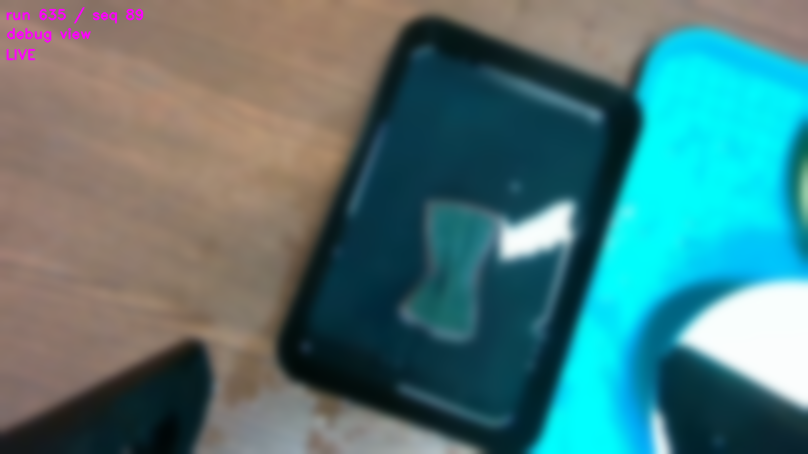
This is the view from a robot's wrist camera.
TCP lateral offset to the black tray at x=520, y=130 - right by 6.4 cm
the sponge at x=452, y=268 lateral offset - right by 1.2 cm
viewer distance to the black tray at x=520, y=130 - 35.9 cm
